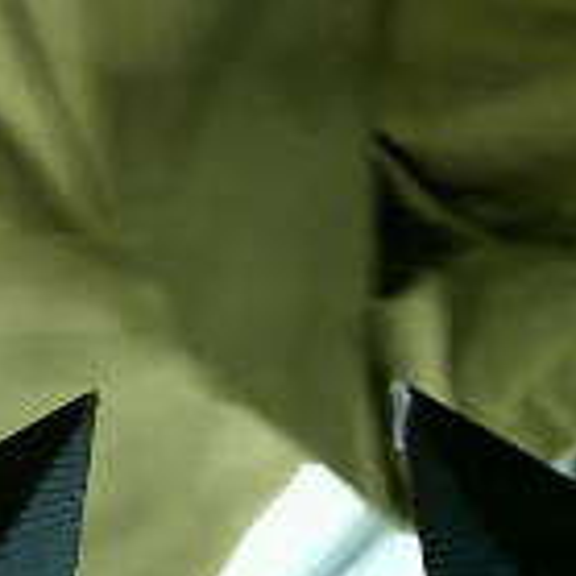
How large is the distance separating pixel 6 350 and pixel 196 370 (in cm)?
6.9

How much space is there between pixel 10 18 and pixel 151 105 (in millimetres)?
63

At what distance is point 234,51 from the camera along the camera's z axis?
296mm

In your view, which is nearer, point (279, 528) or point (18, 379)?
point (18, 379)

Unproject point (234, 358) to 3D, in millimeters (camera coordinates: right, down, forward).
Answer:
(-17, 22, 312)

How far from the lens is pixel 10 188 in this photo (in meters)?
0.26

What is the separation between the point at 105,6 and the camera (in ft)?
0.83

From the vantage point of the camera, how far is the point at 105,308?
0.30 metres

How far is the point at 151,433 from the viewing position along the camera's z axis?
1.028ft

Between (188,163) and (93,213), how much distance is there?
36mm

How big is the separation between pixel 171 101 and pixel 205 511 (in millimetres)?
137

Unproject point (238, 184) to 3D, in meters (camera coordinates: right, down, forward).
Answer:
(-0.015, -0.031, 0.301)

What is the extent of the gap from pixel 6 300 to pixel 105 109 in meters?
0.06

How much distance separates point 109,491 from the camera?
0.30 meters

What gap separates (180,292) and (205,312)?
0.40 inches

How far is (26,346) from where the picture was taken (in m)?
0.28

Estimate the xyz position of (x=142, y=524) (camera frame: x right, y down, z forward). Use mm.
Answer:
(-46, 75, 313)

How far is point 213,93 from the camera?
297mm

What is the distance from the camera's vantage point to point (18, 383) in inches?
10.95
